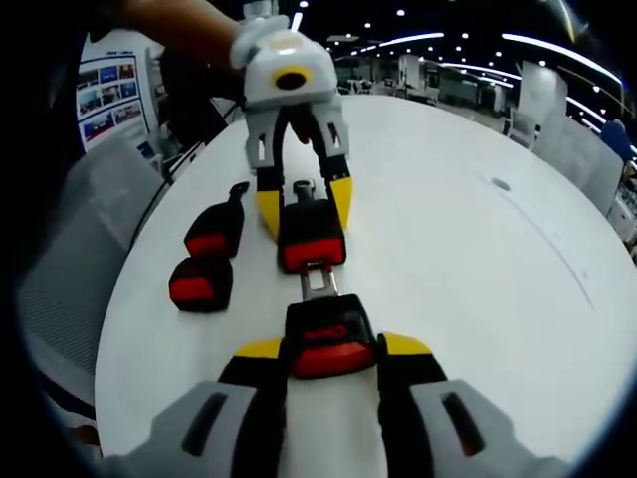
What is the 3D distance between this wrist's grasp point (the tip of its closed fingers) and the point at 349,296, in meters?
0.032

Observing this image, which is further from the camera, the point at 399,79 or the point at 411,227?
the point at 399,79

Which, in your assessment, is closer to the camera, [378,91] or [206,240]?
[206,240]

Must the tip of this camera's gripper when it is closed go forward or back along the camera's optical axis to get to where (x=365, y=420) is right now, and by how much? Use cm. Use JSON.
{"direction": "back", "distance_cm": 3.8}

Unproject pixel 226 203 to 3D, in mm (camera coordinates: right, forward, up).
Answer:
(-108, 207, 44)

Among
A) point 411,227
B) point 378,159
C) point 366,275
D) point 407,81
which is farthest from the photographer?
point 407,81

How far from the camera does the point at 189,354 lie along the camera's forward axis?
11.8 centimetres

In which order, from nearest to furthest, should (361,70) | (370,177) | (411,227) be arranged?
(411,227)
(370,177)
(361,70)

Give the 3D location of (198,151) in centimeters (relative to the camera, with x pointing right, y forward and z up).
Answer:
(-57.6, 75.8, 41.8)

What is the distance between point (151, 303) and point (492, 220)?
391 mm

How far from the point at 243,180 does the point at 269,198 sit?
0.533 feet

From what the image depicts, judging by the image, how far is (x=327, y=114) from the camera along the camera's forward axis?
0.167 metres

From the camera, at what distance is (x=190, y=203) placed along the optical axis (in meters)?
0.275

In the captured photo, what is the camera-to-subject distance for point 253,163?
17.1 centimetres

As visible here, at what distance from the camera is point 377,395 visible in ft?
0.321

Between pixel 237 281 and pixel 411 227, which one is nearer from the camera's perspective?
pixel 237 281

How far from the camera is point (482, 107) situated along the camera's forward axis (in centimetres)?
347.4

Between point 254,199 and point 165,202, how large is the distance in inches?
7.98

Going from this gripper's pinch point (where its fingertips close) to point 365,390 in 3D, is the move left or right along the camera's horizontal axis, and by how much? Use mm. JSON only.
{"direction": "right", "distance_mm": 20}

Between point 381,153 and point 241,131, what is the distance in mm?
517

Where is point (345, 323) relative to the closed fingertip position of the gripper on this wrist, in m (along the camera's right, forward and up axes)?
(0.007, -0.016, 0.018)

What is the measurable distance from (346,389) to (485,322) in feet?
0.373

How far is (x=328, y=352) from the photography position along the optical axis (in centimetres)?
9.8

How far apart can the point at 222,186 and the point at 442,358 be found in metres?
0.350

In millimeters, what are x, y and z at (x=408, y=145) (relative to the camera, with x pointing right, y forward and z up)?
(170, 375, 202)

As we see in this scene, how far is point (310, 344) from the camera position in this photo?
0.331ft

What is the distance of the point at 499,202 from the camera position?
0.743 ft
